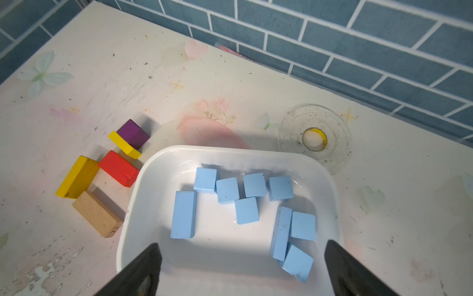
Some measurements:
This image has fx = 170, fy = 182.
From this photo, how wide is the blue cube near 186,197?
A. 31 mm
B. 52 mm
A
